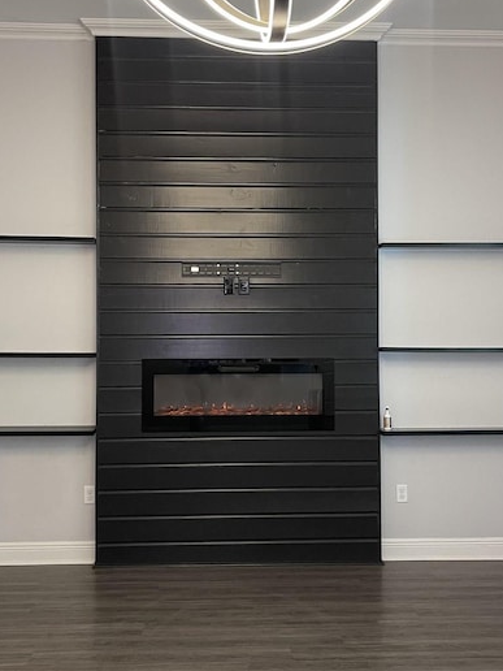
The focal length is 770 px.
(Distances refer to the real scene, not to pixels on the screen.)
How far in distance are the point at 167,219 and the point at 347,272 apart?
1.14 meters

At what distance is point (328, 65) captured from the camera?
465 cm

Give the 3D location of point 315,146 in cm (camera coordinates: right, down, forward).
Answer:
(39, -115, 466)

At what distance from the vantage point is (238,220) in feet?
15.2

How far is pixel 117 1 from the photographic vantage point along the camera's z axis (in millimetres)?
4252

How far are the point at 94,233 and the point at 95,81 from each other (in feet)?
3.00

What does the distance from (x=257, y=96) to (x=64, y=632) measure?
3.14 m

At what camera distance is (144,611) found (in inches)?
153

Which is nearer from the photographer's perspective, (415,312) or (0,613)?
(0,613)

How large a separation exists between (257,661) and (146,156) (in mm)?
2842

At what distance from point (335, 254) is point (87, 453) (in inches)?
75.8

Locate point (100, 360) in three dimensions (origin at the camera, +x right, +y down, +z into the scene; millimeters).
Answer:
(-900, 149, 4591)

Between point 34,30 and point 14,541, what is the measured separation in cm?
308

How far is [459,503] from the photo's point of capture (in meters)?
4.80

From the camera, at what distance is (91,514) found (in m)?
4.68

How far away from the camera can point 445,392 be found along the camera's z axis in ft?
15.8

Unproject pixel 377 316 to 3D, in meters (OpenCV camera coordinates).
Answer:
(0.77, -0.12, 4.70)

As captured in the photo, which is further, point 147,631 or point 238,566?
point 238,566

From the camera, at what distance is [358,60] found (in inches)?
184

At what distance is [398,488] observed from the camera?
15.7ft
